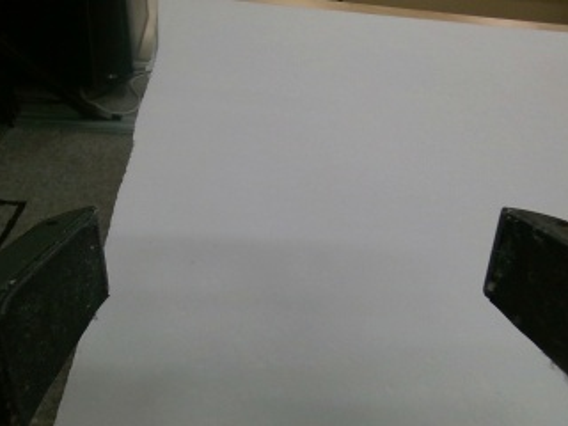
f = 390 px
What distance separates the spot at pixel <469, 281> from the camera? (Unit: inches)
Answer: 8.0 inches
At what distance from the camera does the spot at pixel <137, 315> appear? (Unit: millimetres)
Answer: 163 millimetres
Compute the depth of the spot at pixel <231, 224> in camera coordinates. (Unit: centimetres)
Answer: 20.5 centimetres
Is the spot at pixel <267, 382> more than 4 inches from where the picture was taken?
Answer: yes
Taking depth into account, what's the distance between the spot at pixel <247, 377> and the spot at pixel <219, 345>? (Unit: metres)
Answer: 0.018 metres
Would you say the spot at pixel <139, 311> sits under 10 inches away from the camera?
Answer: yes
